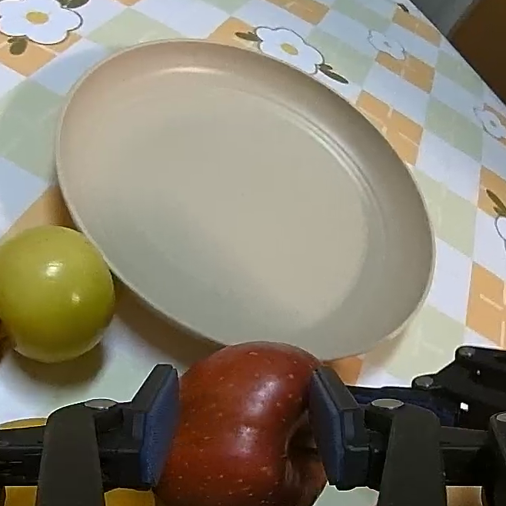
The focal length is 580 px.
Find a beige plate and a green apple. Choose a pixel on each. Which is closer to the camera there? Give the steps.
Beige plate: pixel (222, 180), depth ≈ 28.6 cm
Green apple: pixel (48, 281), depth ≈ 17.8 cm
Compare the depths: 17.8 < 28.6
Closer to the camera: green apple
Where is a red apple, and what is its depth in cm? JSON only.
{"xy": [244, 461], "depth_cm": 14.3}
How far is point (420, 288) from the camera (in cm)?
26.6
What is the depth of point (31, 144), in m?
0.259
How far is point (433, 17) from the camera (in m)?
1.305
